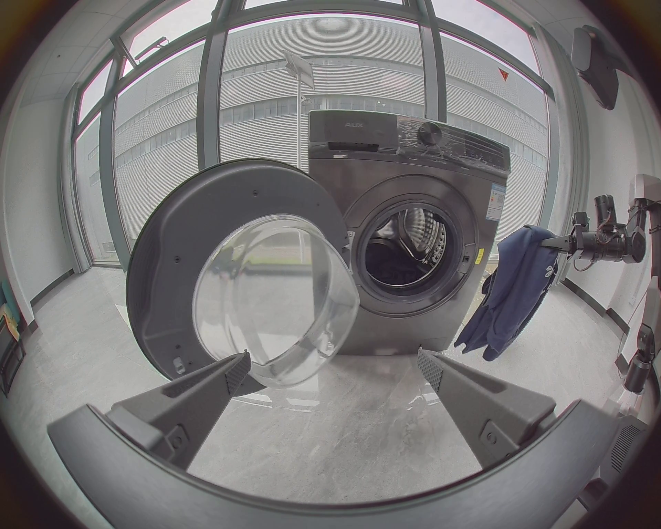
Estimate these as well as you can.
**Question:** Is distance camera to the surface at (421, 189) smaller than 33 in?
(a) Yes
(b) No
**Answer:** a

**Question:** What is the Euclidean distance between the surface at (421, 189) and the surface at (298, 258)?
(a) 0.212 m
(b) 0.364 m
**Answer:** b

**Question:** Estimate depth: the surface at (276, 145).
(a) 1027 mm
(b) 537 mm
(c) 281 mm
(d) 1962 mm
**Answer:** a

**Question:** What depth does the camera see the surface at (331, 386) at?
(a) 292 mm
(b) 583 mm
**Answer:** b

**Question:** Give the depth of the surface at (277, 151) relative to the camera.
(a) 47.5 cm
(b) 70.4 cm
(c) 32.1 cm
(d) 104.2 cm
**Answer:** d

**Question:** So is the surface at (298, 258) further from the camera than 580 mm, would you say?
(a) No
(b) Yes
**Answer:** a

